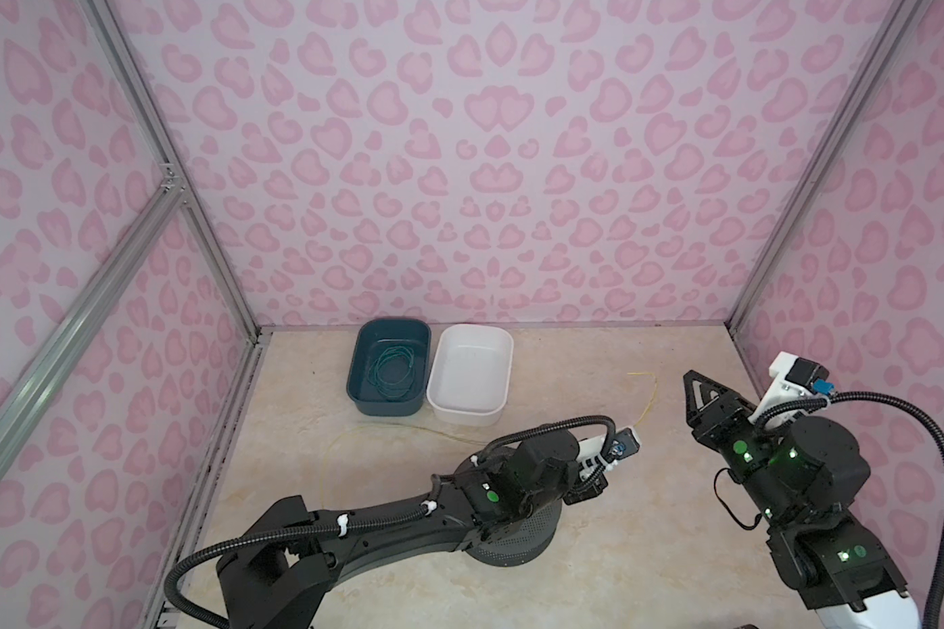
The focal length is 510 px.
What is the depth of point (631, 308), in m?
1.234
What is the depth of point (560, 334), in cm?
122.1
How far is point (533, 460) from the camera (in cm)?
56.4
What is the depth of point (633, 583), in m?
0.852
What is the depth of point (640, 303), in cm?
122.2
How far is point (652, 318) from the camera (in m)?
1.261
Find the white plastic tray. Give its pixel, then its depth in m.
(470, 372), 1.160 m
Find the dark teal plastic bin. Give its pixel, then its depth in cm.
(389, 373), 116.3 cm
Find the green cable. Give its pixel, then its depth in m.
(394, 391), 1.093 m
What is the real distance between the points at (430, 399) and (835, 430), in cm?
68.4
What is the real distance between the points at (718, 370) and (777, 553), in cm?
72.6
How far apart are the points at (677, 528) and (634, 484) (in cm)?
10.5
